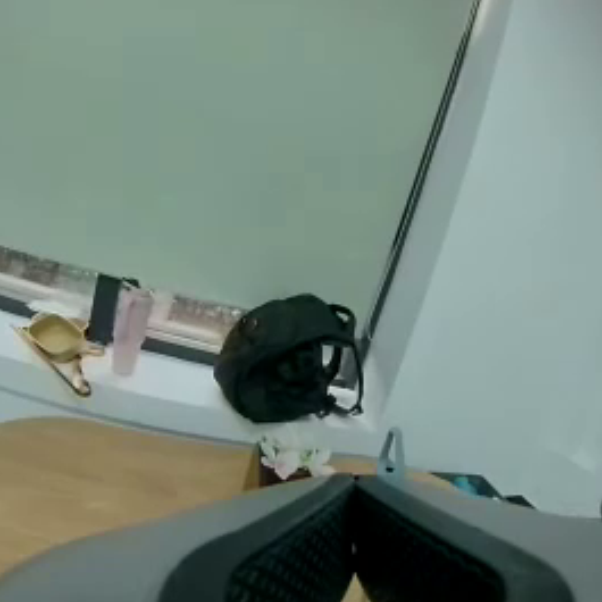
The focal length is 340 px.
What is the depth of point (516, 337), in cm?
119.5
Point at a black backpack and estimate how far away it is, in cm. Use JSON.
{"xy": [273, 373], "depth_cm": 88.2}
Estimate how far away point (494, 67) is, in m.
0.946
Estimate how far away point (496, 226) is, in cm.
106.1
